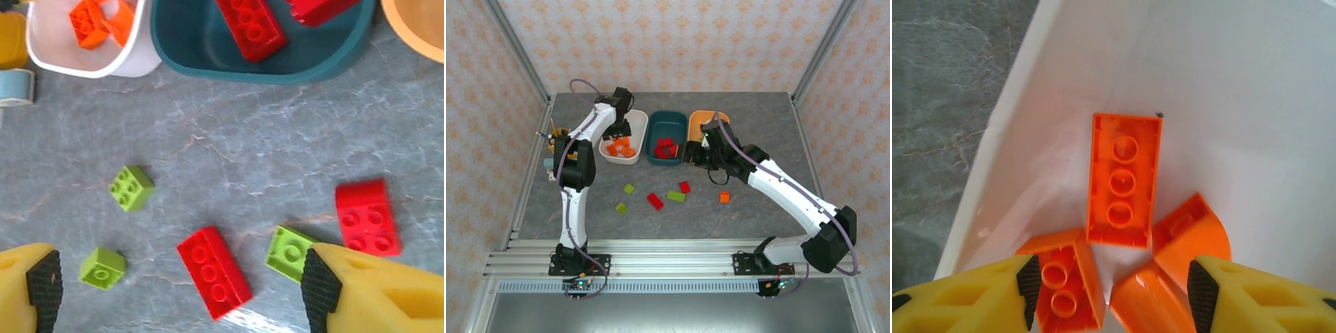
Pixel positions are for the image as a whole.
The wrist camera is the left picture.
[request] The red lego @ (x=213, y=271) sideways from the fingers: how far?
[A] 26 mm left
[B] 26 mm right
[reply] B
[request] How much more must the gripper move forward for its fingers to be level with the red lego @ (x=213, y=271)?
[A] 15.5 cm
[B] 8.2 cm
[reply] A
